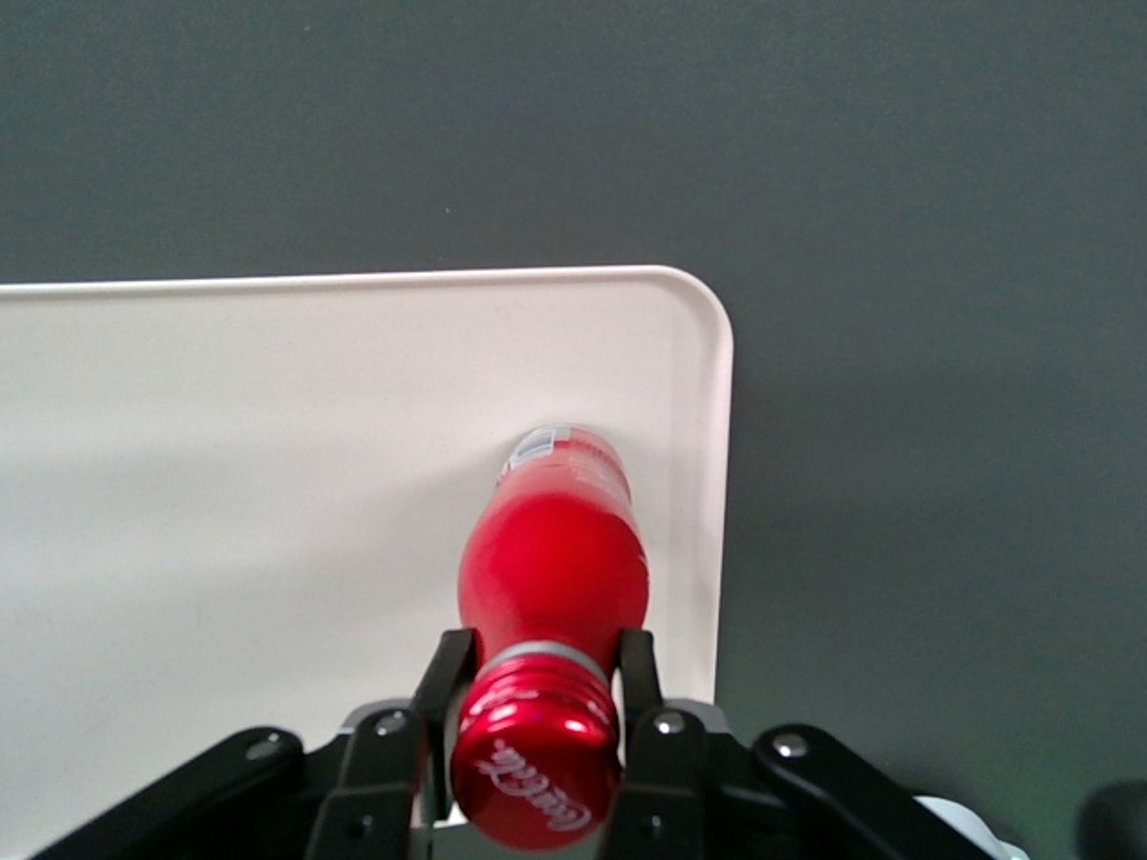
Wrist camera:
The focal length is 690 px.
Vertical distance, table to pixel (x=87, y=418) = 0.000 m.
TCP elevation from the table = 0.153 m.
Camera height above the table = 0.283 m.
